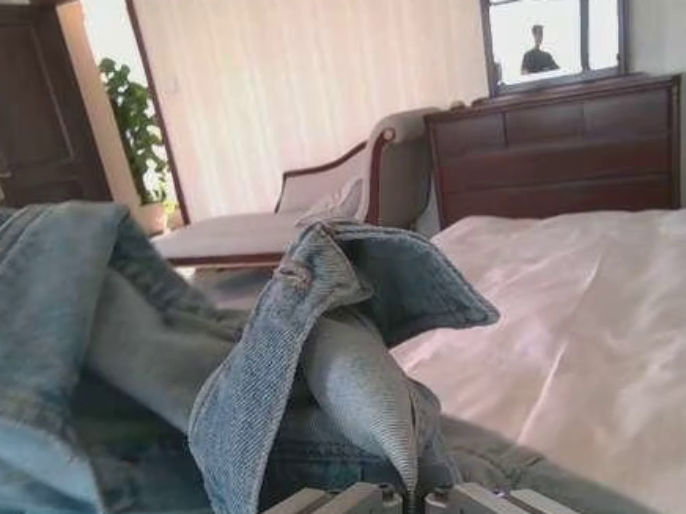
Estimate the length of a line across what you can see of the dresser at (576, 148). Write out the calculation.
Real span ≈ 114.8 cm
Edges: (433, 160), (679, 140)
Span in pixels = √((679 − 433)² + (160 − 140)²) = 247 px
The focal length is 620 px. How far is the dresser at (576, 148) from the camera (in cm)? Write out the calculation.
Distance = focal length × real span / span in pixels = 620 × 114.8 / 247 = 288.2 cm
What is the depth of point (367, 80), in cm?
371.9
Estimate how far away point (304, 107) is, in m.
3.960
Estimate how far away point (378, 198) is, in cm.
314.9
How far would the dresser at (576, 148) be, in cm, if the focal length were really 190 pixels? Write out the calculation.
Distance = focal length × real span / span in pixels = 190 × 114.8 / 247 = 88.3 cm
